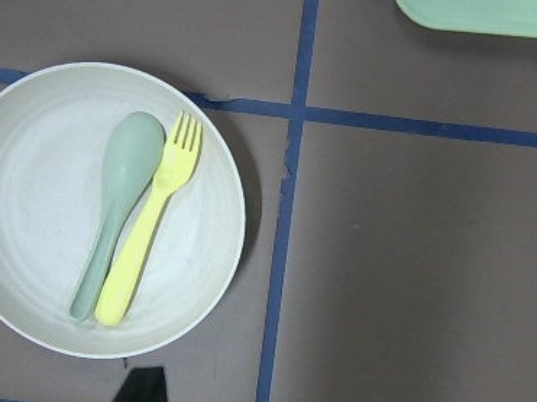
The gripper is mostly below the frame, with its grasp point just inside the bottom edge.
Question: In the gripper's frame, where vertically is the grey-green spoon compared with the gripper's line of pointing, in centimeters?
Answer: up: 2.8

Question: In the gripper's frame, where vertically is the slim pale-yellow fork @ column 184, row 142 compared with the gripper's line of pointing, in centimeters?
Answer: up: 2.7

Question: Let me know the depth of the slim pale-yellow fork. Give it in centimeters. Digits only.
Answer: 45.6

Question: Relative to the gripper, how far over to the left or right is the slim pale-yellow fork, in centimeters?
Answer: left: 11.0

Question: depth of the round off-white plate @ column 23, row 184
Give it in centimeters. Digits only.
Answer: 46.7

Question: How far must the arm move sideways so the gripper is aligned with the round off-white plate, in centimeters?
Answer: left: 22.3

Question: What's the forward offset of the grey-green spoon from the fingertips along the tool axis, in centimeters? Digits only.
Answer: 30.3

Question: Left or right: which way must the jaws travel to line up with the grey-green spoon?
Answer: left

